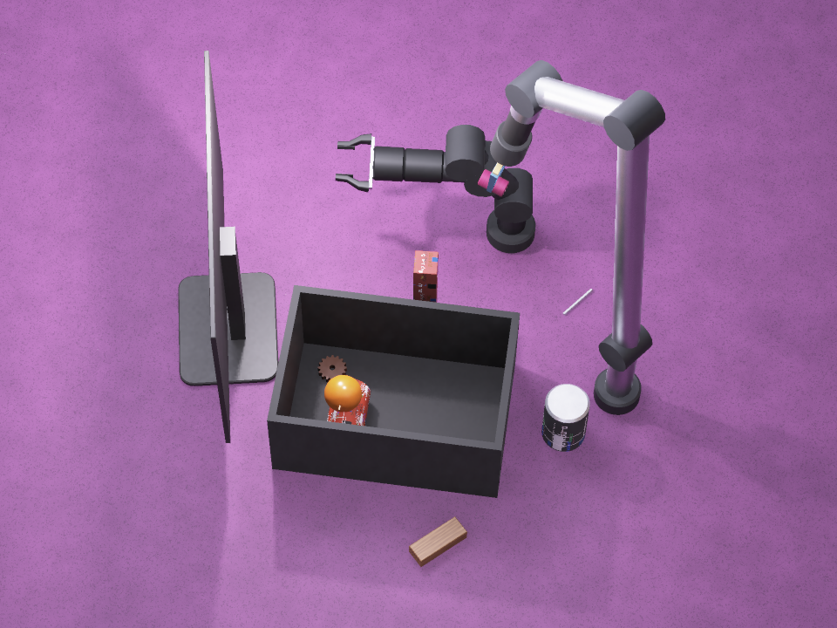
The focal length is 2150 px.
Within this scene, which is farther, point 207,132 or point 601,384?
point 601,384

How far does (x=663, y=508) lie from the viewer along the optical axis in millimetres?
3570

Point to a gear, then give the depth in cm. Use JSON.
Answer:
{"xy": [331, 364], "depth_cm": 369.2}

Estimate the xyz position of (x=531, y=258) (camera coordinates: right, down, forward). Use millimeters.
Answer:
(201, -98, 3823)

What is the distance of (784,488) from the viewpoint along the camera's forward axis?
3590 mm

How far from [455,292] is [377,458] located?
0.407 metres

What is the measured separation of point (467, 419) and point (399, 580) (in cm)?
31.7

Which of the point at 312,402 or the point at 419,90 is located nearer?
the point at 312,402

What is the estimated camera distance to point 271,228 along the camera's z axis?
3852mm

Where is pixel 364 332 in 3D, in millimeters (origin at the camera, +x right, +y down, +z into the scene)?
(-93, 32, 3667)

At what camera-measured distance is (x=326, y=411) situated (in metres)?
3.656

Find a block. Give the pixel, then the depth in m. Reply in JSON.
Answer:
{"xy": [438, 542], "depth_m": 3.508}

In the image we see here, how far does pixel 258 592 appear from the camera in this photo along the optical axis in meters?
3.484

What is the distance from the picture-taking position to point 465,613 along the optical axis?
346.8 cm

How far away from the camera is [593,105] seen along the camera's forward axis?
3100 millimetres

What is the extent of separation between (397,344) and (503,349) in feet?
0.606

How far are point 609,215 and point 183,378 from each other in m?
0.823

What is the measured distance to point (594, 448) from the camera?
362.6 centimetres

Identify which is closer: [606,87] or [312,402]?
[312,402]
